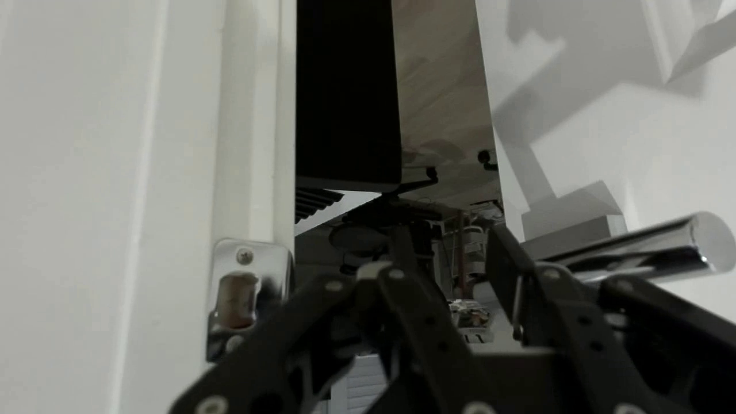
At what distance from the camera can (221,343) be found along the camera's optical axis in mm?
193

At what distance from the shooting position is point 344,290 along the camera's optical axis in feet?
0.381

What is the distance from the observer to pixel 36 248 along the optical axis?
6.54 inches

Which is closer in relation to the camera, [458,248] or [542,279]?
[542,279]

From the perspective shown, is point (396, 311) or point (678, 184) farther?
point (678, 184)

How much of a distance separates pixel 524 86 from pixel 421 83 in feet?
6.394

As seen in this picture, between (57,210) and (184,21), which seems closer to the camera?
(57,210)

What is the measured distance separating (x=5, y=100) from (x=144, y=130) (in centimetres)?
5.2

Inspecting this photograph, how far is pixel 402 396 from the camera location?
0.274ft

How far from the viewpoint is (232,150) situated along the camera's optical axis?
0.716 feet

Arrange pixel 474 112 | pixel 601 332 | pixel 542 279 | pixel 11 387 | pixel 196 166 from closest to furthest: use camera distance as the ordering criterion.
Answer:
pixel 601 332 < pixel 542 279 < pixel 11 387 < pixel 196 166 < pixel 474 112

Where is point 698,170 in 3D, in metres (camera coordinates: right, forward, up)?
(0.150, 0.193, 0.017)

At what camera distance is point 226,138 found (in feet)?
0.712

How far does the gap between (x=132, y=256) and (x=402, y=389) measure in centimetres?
14.2

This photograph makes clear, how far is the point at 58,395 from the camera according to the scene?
0.157m

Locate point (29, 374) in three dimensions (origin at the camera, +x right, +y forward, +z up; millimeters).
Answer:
(-126, 156, -61)

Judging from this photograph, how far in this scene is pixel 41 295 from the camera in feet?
0.535

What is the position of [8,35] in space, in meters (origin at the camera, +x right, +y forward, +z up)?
(-0.155, 0.181, 0.074)

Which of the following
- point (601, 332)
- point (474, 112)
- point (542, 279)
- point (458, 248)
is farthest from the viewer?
point (458, 248)

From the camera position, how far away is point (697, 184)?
193 millimetres

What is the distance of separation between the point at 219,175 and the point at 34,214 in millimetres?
74

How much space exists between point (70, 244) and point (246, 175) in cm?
8.2

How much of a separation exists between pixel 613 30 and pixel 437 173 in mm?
3210
